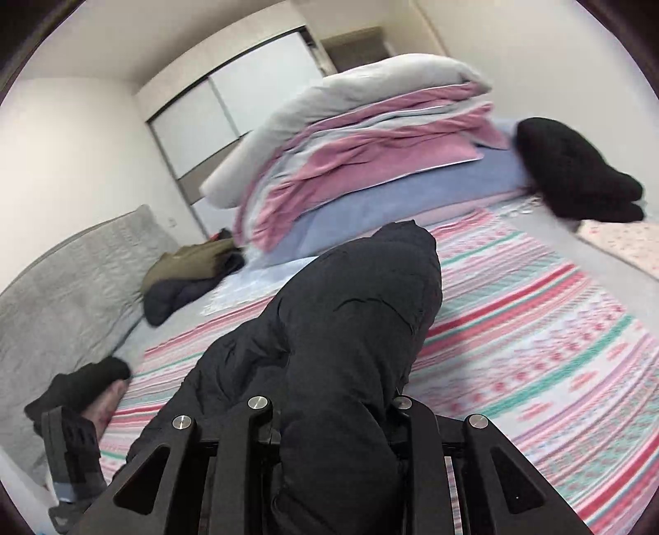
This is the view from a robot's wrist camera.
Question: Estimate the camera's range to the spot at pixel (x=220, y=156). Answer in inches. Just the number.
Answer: 76.9

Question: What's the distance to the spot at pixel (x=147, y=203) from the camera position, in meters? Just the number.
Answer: 1.612

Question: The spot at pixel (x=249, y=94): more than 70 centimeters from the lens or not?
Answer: Yes

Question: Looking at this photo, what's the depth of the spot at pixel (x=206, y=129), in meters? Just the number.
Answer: 1.810

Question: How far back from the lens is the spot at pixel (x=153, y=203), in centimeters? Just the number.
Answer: 168.4

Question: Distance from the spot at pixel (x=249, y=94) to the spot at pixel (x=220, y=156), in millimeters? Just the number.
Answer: 640

